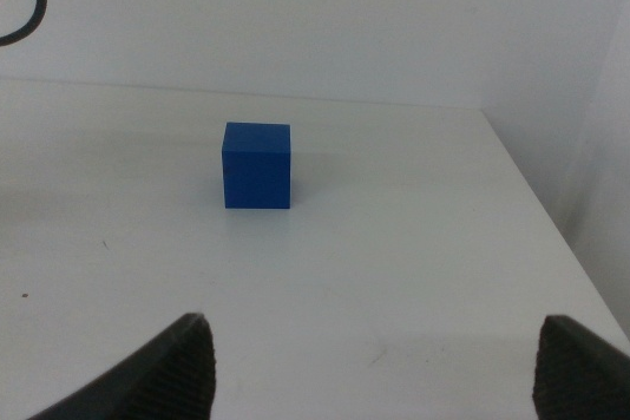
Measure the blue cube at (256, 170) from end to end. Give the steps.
True size ≈ 7.3 cm
Edge pixels: (256, 124), (256, 208)
Size in pixels = 208 − 124 = 84 px
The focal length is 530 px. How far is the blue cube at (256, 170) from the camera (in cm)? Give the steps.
Depth = focal length × true size ÷ size in pixels = 530 × 7.3 ÷ 84 = 46.1 cm
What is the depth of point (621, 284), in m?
0.58
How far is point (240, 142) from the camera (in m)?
0.42
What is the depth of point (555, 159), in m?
0.71
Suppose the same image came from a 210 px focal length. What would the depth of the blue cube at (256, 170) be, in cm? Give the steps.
Depth = focal length × true size ÷ size in pixels = 210 × 7.3 ÷ 84 = 18.2 cm
